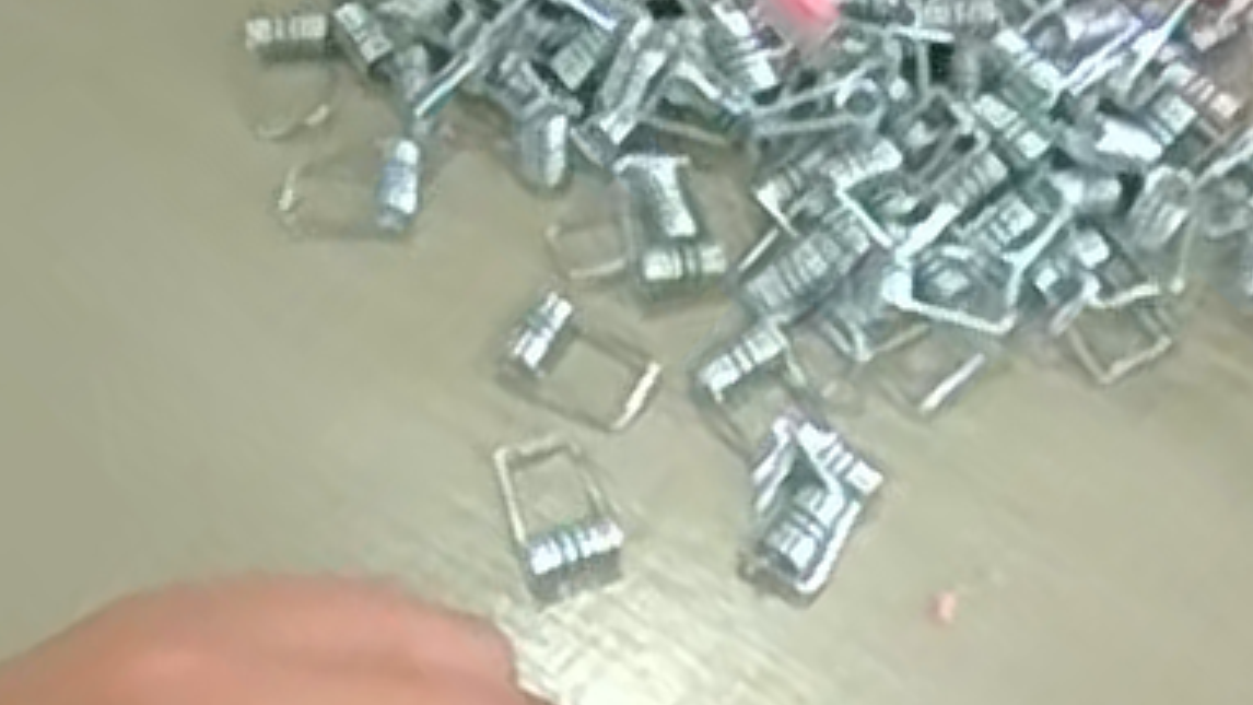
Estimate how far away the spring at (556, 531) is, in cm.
31.4
